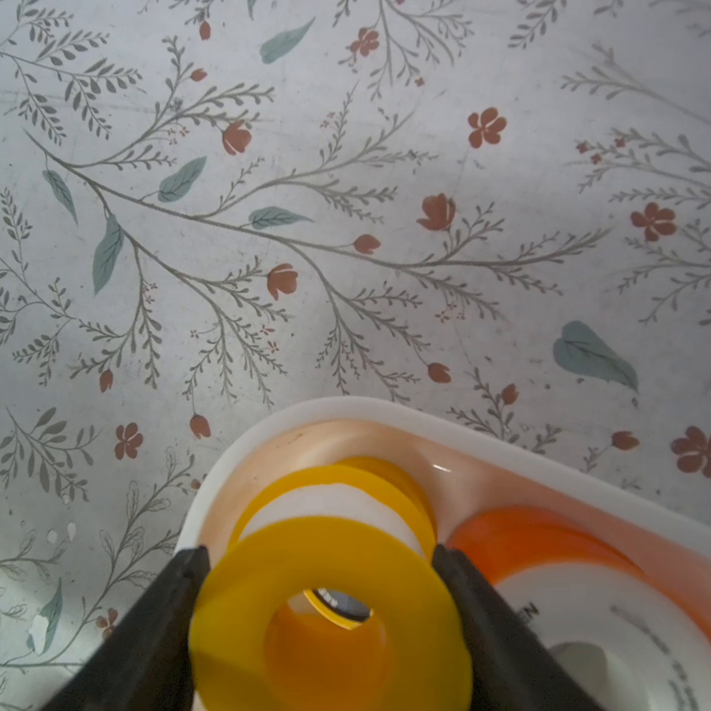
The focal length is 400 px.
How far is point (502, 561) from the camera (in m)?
0.111
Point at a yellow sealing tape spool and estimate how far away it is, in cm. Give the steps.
Location: (274, 657)
Opposite edges: (194, 613), (457, 613)
Apparent size = 457 - 194 = 263 px
Real size ~ 5.0 cm
Distance = focal length * real size / apparent size = 400 * 5.0 / 263 = 7.6 cm
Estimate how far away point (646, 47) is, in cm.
16.3
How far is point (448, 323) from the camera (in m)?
0.168
